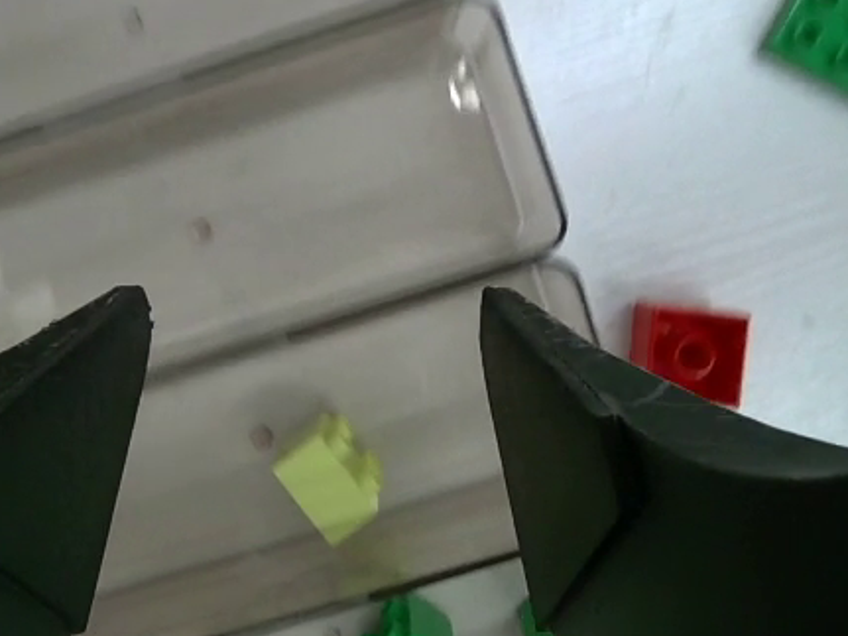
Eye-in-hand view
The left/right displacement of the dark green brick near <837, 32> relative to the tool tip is 17.7 centimetres to the right.
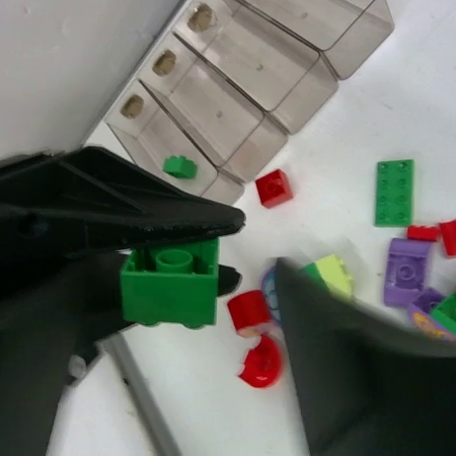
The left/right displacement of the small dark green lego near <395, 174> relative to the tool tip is 19.5 centimetres to the right.
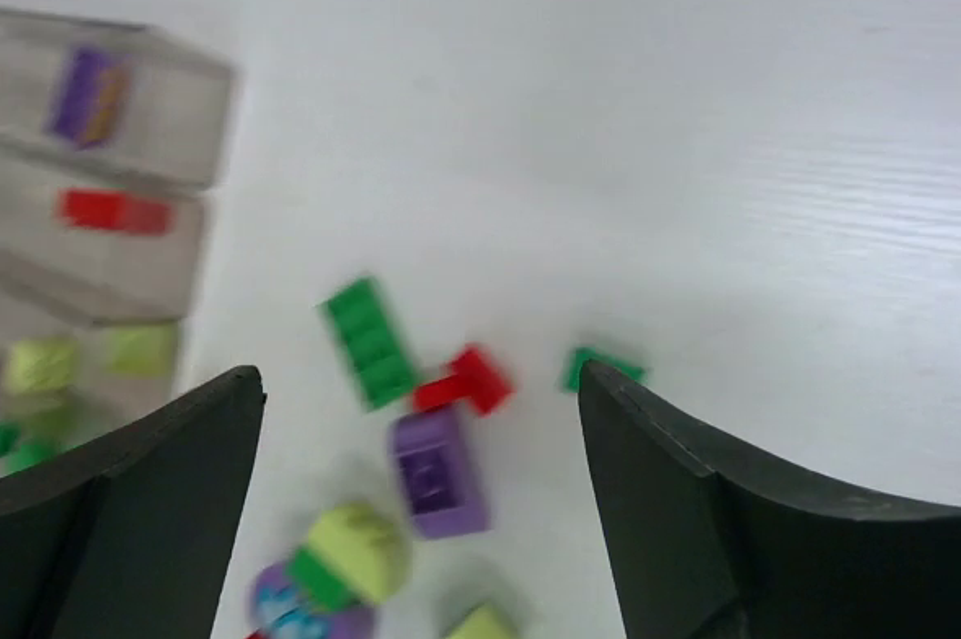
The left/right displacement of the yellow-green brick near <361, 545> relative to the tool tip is 3.3 centimetres to the left.
